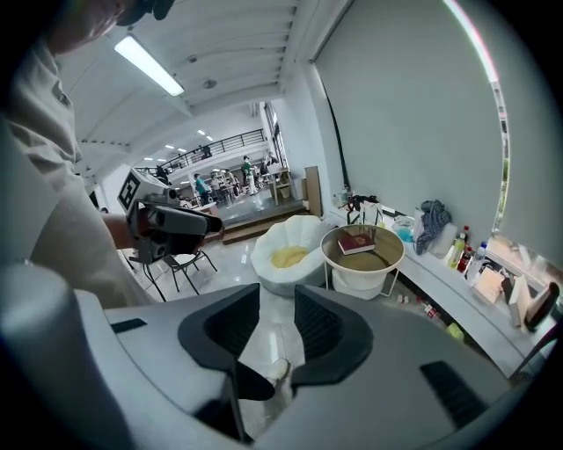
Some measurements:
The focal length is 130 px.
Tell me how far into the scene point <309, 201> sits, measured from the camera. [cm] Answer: 295.0 cm.
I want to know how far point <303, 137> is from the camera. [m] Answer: 2.209 m.
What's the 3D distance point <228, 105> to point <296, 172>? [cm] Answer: 225.2 cm.
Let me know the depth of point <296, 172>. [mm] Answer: 3357 mm.
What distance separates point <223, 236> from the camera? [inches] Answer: 107.2 in.
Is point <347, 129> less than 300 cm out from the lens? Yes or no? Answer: Yes.
